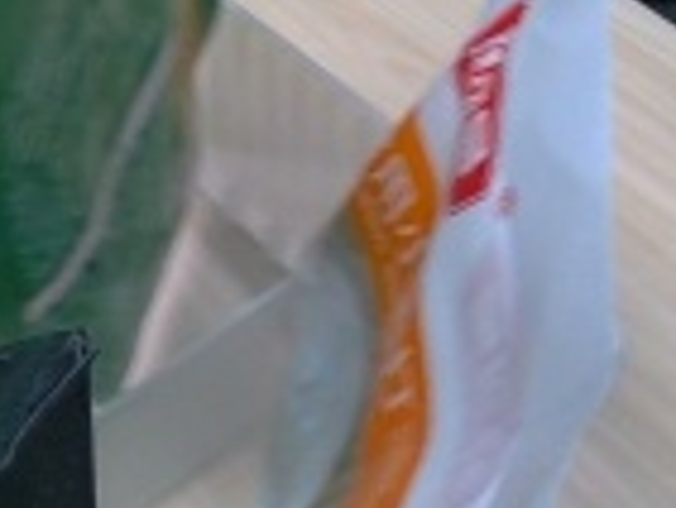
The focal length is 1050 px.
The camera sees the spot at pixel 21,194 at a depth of 7.7 in.
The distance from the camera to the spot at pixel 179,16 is 10.1 in.
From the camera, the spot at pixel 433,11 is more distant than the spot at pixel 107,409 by 8.1 in.
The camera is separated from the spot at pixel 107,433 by 10.9 in.
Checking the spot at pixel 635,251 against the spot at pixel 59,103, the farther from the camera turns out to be the spot at pixel 635,251.
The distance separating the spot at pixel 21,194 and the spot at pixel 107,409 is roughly 3.7 in.
